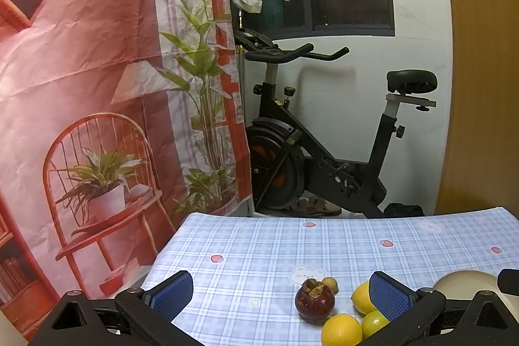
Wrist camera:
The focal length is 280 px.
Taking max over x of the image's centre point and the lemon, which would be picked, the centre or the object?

the object

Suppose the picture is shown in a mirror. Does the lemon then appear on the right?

no

